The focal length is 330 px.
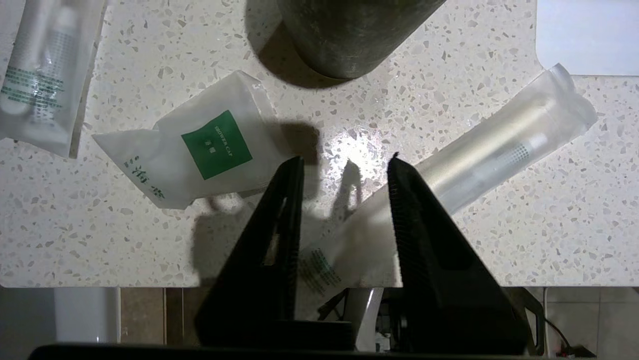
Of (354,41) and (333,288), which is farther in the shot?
(333,288)

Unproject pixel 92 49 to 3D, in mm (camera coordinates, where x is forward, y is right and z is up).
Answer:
(179, -126, 75)

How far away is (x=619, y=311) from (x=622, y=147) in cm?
135.8

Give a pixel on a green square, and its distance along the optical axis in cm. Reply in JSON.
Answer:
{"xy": [209, 145], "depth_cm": 16.0}

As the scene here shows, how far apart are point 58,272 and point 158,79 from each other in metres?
0.129

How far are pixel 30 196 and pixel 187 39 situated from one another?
0.423 ft

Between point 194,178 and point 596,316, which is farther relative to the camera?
point 596,316

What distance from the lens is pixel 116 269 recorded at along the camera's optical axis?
192mm

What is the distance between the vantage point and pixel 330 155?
0.621 feet

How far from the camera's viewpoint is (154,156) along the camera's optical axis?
0.155 m

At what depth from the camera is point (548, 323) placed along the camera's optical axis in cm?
112.6

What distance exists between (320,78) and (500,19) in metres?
0.112

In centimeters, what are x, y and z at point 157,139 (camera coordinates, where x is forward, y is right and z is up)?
(16.2, -8.1, 2.3)

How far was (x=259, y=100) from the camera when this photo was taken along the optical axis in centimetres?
17.9

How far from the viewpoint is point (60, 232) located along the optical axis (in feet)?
0.620

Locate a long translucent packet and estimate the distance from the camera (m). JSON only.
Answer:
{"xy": [494, 145], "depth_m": 0.182}

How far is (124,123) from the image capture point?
0.185 m

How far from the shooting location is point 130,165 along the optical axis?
0.157 meters

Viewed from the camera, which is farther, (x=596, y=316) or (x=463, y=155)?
(x=596, y=316)
